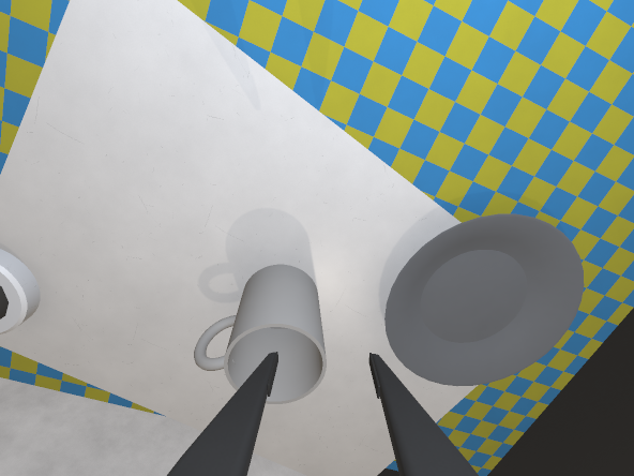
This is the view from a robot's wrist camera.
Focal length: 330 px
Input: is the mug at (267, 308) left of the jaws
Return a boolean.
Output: true
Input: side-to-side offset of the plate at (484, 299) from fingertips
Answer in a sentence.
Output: The lateral move that lines the hand up with the plate at (484, 299) is 17.2 cm right.
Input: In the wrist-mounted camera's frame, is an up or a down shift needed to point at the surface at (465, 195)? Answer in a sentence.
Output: In image space, the end effector points at the surface at (465, 195) after moving up.
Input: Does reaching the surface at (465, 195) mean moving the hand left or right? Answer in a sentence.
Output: Relative to the end effector, the surface at (465, 195) falls on the right.
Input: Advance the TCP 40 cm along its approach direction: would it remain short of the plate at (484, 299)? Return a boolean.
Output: false
